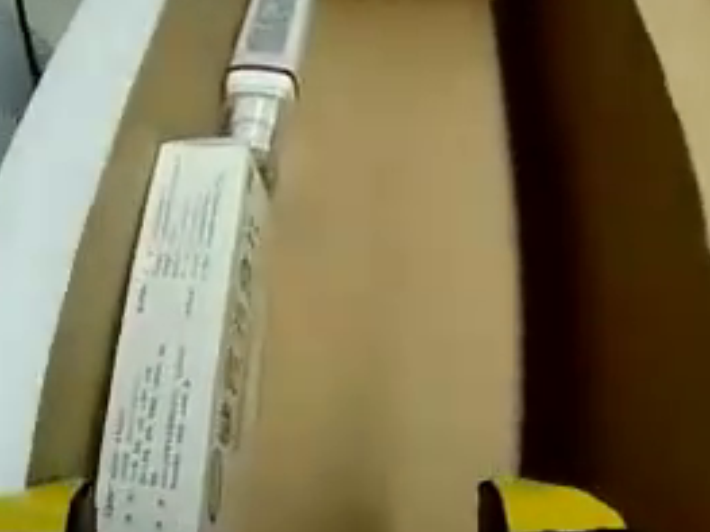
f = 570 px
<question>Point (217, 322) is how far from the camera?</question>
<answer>roughly 141 millimeters</answer>
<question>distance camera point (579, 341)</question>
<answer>roughly 190 millimeters</answer>
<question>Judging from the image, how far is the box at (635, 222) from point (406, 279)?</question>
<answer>roughly 86 millimeters</answer>
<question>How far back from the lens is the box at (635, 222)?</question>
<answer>roughly 161 millimeters</answer>
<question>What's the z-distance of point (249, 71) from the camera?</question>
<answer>roughly 215 millimeters</answer>
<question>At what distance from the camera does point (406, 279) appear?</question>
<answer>roughly 210 millimeters</answer>
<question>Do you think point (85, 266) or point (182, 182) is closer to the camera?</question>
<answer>point (85, 266)</answer>
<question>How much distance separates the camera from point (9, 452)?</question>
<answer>roughly 182 millimeters</answer>
